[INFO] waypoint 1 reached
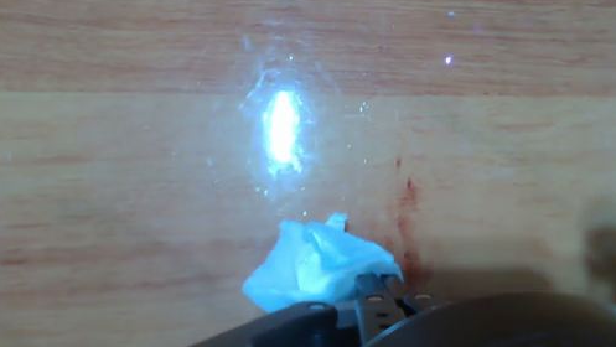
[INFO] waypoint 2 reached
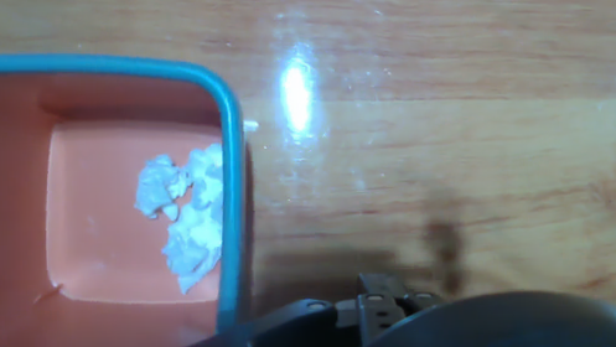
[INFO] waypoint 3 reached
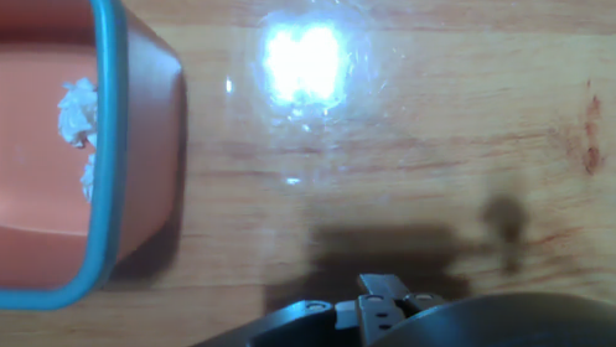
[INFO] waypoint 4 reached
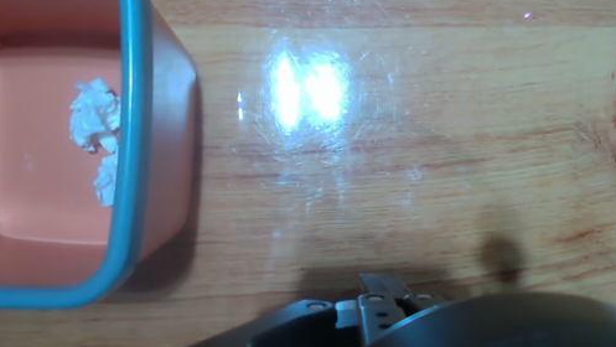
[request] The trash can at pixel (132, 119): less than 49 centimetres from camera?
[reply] Yep.
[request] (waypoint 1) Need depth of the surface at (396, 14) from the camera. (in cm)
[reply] 27.0 centimetres.
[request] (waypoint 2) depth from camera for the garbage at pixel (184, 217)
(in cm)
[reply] 39.3 centimetres.
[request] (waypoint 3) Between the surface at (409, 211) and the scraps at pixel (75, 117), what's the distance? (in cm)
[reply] 23.1 centimetres.
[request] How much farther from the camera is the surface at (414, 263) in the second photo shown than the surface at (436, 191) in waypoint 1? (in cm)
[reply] 15.3 centimetres.
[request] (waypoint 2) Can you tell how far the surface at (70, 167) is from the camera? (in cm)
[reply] 40.4 centimetres.
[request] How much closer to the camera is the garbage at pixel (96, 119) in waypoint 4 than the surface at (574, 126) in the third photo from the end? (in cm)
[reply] 7.7 centimetres.
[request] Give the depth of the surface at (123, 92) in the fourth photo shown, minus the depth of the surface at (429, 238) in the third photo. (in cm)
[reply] -15.7 centimetres.
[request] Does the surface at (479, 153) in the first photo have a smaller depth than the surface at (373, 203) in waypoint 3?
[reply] Yep.
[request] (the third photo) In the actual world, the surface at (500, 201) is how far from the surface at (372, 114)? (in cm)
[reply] 10.4 centimetres.
